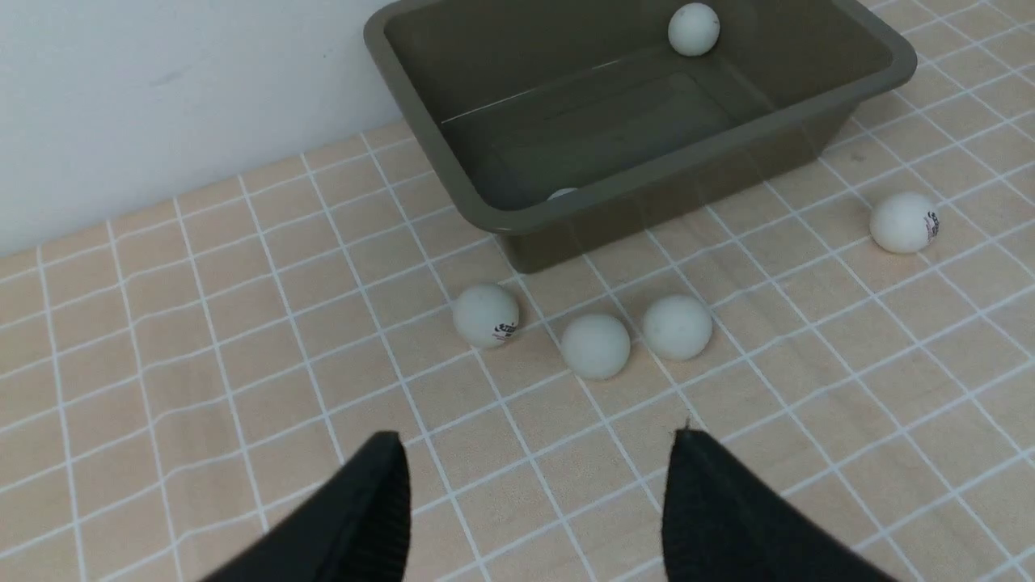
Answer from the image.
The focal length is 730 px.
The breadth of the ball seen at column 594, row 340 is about 39mm.
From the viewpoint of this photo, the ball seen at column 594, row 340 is 412mm away.
